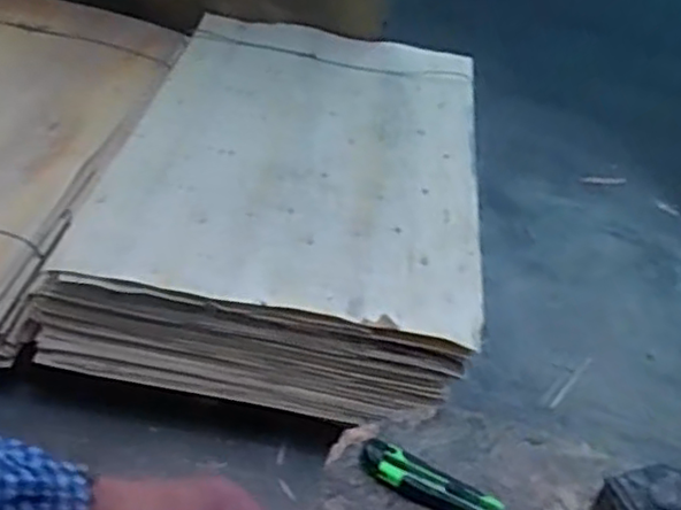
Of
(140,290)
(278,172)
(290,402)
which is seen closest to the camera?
(140,290)

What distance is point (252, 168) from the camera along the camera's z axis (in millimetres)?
1665

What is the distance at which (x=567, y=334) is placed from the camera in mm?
2021

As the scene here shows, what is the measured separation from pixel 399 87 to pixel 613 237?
880mm

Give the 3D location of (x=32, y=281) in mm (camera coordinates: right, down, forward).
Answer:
(-579, 51, 1385)

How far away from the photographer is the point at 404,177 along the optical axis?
1.790 m

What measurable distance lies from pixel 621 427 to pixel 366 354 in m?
0.709

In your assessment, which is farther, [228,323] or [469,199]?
[469,199]

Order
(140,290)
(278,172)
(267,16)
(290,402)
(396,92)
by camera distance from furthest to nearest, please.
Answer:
1. (267,16)
2. (396,92)
3. (278,172)
4. (290,402)
5. (140,290)

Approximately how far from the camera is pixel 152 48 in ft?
6.442

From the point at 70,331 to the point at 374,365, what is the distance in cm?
59.6

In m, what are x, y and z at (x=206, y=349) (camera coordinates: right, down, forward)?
(-0.261, 0.185, 1.448)

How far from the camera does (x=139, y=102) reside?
1778 millimetres

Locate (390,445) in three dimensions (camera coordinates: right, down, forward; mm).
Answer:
(50, 191, 758)

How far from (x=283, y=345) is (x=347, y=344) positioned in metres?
0.123

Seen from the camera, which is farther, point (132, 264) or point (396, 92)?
point (396, 92)

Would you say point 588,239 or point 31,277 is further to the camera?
point 588,239

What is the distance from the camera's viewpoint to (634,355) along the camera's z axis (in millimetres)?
2003

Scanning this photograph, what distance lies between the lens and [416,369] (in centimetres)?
144.8

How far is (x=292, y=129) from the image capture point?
1.880 m

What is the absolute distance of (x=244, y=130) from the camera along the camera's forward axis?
1.768 m

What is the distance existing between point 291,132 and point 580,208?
1093 mm

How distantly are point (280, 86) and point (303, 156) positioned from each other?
0.915ft
